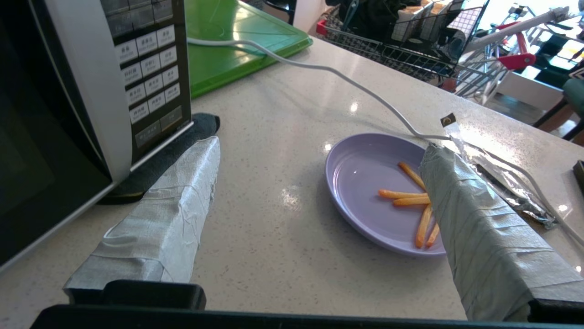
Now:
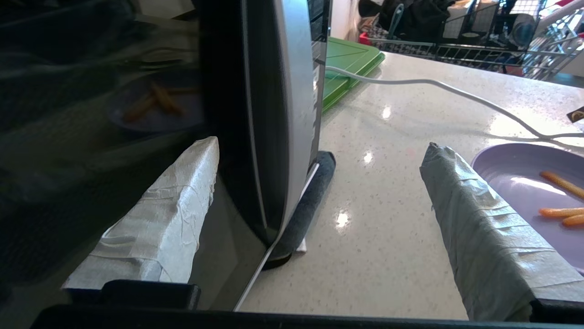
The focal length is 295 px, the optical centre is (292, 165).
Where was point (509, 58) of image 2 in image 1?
[442, 68]
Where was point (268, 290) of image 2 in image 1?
[111, 221]
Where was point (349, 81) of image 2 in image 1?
[264, 58]
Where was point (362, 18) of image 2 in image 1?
[326, 6]
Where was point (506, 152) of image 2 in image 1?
[375, 141]
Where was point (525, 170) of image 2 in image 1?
[388, 159]
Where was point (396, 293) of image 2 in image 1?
[225, 237]
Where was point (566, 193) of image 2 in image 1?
[408, 180]
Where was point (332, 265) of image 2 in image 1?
hidden
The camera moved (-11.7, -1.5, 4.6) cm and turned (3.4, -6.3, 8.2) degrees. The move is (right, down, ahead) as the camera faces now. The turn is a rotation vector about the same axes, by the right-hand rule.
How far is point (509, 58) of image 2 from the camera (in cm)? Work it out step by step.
Match in image 1: (442, 68)
Lens distortion: small
Corrected for the turn = (442, 68) rotated by (-3.4, 6.3, -8.2) degrees = (466, 58)
Parallax in x = 466 − 509 = -43 px
Pixels from centre = 466 − 292 = 174 px
Depth = (focal length × move right − pixels from centre × move ahead) ÷ parallax = (295 × (-11.7) − 174 × 4.6) ÷ (-43) = (-3451.5 − 800.4) ÷ (-43) = -4251.9 ÷ (-43) = 98.9 cm
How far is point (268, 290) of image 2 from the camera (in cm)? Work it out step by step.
Match in image 1: (111, 221)
Lens distortion: small
Corrected for the turn = (111, 221) rotated by (-3.4, 6.3, -8.2) degrees = (161, 258)
Parallax in x = 161 − 268 = -107 px
Pixels from centre = 161 − 292 = -131 px
Depth = (focal length × move right − pixels from centre × move ahead) ÷ parallax = (295 × (-11.7) − (-131) × 4.6) ÷ (-107) = (-3451.5 − (-602.6)) ÷ (-107) = -2848.9 ÷ (-107) = 26.6 cm
